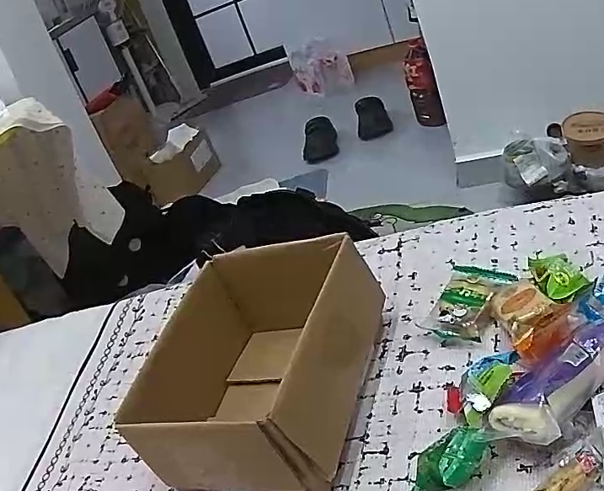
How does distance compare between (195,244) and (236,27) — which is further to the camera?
(236,27)

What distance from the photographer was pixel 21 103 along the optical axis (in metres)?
1.151

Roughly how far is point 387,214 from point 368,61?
1.283 m

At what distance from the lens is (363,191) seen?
182.1 centimetres

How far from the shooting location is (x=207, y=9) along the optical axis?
3.313m

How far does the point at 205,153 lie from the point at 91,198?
1.051 meters

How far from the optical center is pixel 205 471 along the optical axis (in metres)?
0.460

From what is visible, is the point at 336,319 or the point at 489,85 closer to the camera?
the point at 336,319

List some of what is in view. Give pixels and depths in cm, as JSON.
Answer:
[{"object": "small yellow packet", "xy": [567, 478], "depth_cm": 35.0}, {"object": "green packet", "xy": [451, 457], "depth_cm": 37.8}]

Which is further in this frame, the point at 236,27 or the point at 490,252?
the point at 236,27

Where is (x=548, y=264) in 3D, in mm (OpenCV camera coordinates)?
(208, 13, 507)

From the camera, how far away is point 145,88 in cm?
332.0

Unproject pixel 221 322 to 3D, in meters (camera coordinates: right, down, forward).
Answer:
(-0.080, 0.072, 0.610)

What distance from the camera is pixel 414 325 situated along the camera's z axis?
556 millimetres

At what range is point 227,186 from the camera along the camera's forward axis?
2254mm

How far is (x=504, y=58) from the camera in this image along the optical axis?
1.442 m

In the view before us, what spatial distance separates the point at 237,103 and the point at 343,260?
2.712 meters

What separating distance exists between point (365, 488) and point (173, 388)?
0.649ft
